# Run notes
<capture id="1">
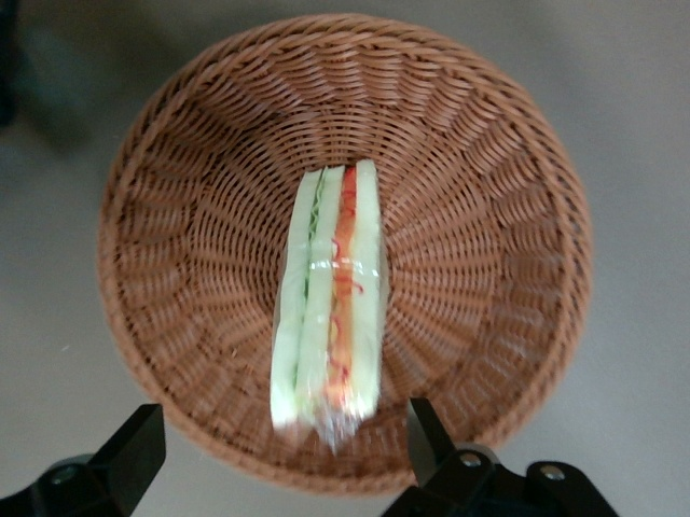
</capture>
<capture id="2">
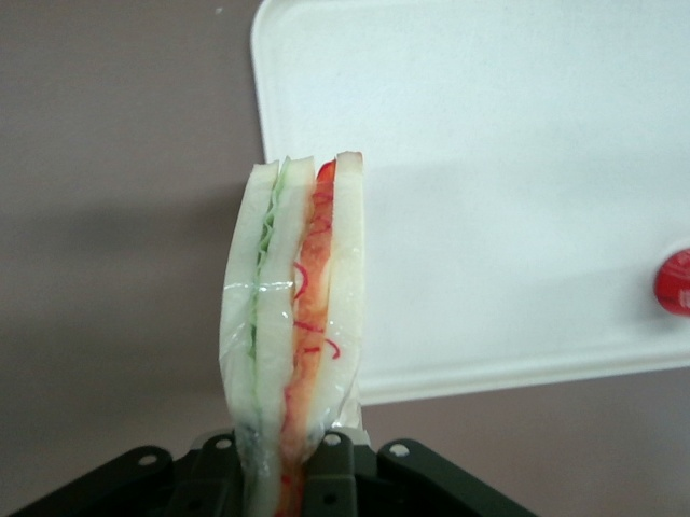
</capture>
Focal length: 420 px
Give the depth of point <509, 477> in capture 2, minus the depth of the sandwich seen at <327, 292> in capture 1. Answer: 0.134 m
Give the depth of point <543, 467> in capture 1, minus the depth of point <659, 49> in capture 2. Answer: -0.158 m
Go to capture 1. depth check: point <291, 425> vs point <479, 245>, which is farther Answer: Point <479, 245>
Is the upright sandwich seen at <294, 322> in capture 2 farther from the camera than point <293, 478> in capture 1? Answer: No
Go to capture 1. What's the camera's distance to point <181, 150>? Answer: 0.257 m
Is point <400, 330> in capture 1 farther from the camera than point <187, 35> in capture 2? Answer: Yes
